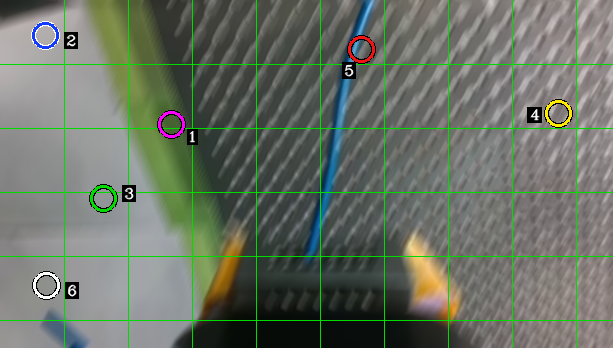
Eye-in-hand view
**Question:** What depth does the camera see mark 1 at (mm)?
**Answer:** Close to 415 mm.

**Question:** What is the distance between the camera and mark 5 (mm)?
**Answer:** About 364 mm from the camera.

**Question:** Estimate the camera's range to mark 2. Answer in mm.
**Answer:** That's 405 mm.

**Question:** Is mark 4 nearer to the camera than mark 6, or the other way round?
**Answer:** Mark 4 is closer to the camera.

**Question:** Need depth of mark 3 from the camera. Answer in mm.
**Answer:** Roughly 461 mm from the viewpoint.

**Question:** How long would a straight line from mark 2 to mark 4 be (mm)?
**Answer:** Roughly 415 mm.

